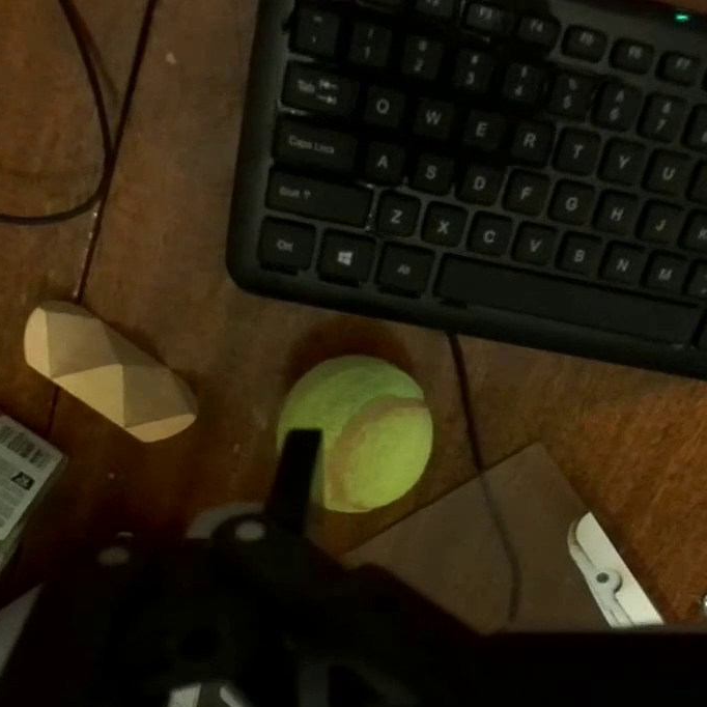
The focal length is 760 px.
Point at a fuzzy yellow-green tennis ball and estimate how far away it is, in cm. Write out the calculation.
Position in the image: (355, 397)
Opposite edges: (313, 369), (407, 492)
Span in the image = √((407 - 313)² + (492 - 369)²) = 155 px
Actual span ≈ 6.0 cm
Distance from the camera = focal length · actual span / span in the image = 760 · 6.0 / 155 = 29.4 cm
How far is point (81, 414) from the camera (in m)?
0.334
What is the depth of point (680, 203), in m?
0.304
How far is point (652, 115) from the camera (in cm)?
28.6
